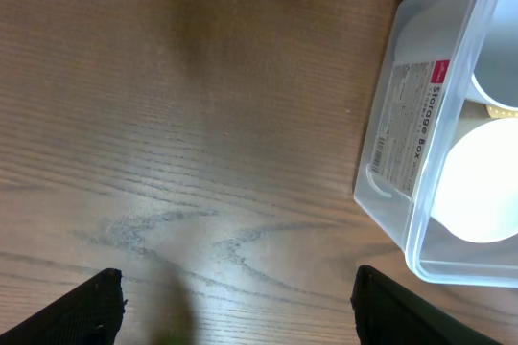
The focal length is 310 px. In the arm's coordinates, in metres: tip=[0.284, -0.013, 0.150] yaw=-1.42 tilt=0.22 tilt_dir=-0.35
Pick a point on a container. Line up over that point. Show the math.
Container: at (441, 27)
Going straight down, the gripper lands at: (209, 162)
Gap right in the image ≈ 0.133 m
Gap up in the image ≈ 0.094 m
Image right, in the arm's axes = (cos(yaw), sin(yaw)) = (cos(-1.42), sin(-1.42)) = (0.150, -0.989)
Image up, in the arm's axes = (-sin(yaw), cos(yaw)) = (0.989, 0.150)
Move = gap right × image right + gap up × image up = 0.133 × (0.150, -0.989) + 0.094 × (0.989, 0.150) = (0.113, -0.117) m
Target = tip + move = (0.284, -0.013) + (0.113, -0.117) = (0.397, -0.130) m
Distance to move = √(0.113² + (-0.117)²) = 0.163 m
Lined up before moving (within 0.02 m)? 0.163 ≥ 0.02, so no
